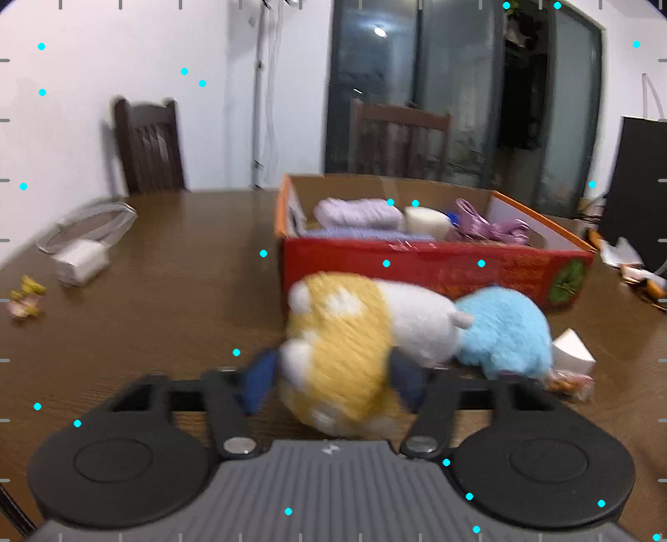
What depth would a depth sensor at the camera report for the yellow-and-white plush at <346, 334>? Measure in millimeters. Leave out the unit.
152
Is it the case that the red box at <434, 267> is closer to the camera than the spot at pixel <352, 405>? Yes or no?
No
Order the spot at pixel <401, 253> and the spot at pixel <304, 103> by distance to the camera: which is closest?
spot at pixel <401, 253>
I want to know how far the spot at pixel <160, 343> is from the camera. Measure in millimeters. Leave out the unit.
202
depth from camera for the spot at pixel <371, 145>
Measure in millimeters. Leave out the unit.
1204
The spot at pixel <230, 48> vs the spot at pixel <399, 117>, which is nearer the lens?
spot at pixel <399, 117>
